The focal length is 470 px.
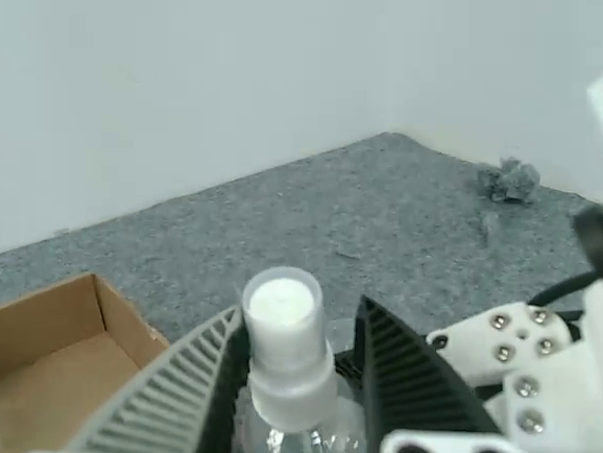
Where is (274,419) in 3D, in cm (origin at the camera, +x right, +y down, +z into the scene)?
(-0.7, 5.3, 13.0)

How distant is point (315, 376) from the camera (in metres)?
0.127

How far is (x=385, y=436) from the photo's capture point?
82 mm

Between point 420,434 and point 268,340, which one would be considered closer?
point 420,434

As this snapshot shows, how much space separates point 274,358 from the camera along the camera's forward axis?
0.121 m

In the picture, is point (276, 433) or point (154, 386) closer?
point (154, 386)

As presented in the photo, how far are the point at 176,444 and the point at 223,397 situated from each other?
2.2 centimetres

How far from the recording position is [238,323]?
0.389 feet

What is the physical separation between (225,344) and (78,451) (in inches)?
1.51

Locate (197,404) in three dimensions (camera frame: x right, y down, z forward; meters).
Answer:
(-0.019, 0.033, 0.088)

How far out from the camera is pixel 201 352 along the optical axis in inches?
4.10

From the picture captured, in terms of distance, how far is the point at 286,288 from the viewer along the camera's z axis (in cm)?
12.4

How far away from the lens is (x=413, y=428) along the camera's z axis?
8.3 centimetres

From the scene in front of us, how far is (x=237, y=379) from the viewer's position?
0.380 ft

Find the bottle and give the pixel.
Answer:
(293, 445)
